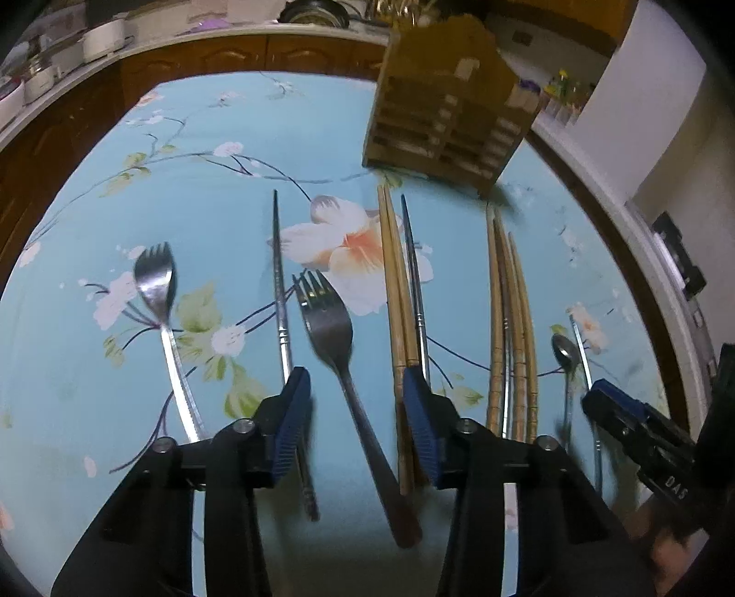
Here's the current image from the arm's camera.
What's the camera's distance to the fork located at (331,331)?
15.4cm.
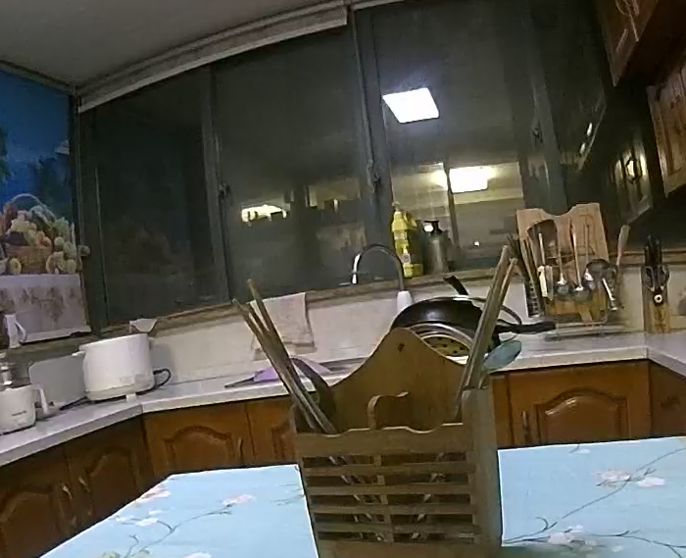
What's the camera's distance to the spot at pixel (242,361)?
222.0cm.
